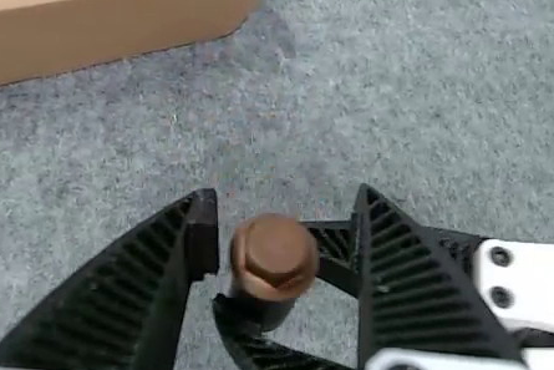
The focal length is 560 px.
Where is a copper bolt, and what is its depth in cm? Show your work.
Location: (273, 249)
Opposite edges: (230, 257), (318, 257)
Apparent size = 318 − 230 = 88 px
Actual size ≈ 2.0 cm
Depth = focal length × actual size / apparent size = 560 × 2.0 / 88 = 12.7 cm
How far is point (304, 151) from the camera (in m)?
0.325
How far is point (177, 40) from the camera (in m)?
0.319
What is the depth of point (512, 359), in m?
0.078
